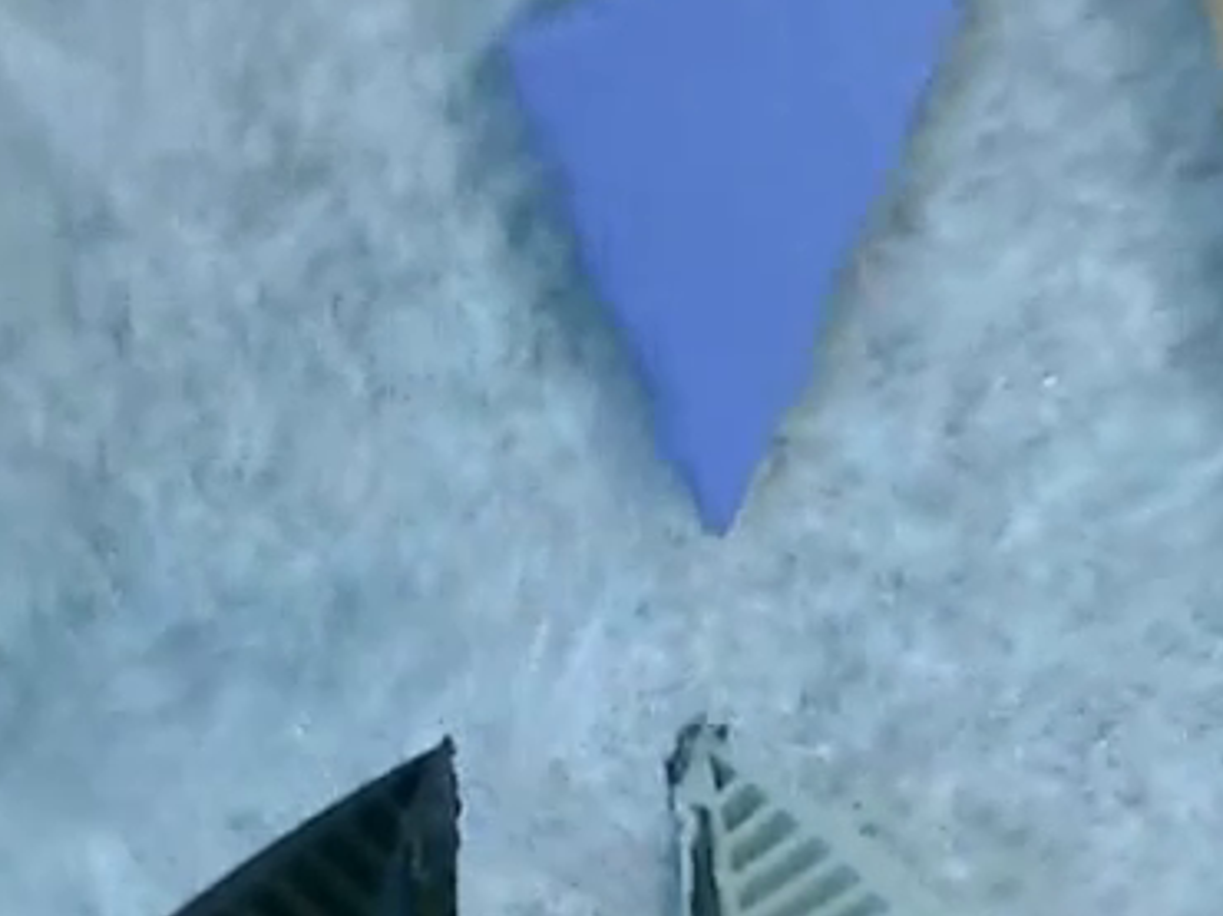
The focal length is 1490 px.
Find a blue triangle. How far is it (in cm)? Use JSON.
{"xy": [722, 100], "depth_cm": 12.2}
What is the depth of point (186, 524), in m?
0.146
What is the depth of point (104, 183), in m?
0.131
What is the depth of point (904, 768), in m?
0.163
